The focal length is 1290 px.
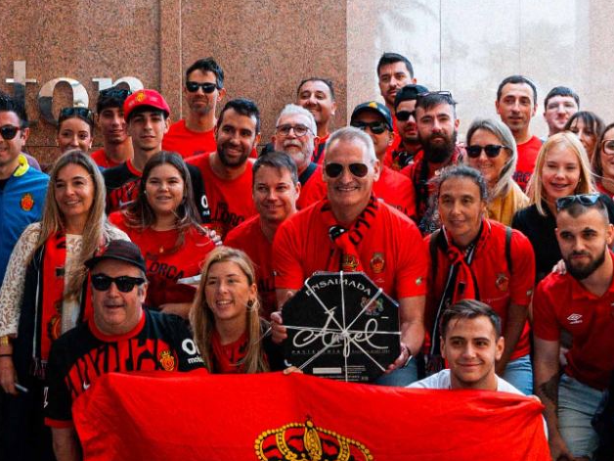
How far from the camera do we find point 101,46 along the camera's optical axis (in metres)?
9.51

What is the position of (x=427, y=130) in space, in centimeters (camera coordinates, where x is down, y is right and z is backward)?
(-53, 63, -688)

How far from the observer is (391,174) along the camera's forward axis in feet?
22.0

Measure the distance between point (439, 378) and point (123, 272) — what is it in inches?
52.2

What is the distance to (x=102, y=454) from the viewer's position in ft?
17.0

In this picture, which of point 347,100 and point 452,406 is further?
point 347,100

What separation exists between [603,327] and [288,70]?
4635 mm

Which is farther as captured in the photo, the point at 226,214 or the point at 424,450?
the point at 226,214

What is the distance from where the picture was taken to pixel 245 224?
19.9 ft

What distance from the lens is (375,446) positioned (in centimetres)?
494

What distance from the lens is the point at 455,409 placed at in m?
4.89

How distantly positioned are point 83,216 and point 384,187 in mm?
1614

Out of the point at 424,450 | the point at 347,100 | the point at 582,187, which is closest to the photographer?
the point at 424,450

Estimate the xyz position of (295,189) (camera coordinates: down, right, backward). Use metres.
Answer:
(-0.19, -0.05, -6.02)

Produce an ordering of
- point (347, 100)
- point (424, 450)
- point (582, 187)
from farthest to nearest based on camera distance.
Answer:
point (347, 100), point (582, 187), point (424, 450)

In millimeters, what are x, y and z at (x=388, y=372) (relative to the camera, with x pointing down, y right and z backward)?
(585, 332, -5462)

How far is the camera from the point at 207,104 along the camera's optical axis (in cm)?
757

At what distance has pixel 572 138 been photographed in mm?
6123

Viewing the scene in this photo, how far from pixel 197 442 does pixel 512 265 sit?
1625mm

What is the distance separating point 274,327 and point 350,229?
59 centimetres

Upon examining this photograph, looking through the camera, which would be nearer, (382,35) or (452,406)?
(452,406)

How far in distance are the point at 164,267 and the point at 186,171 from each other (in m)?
0.45

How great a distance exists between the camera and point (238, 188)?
6.60 meters
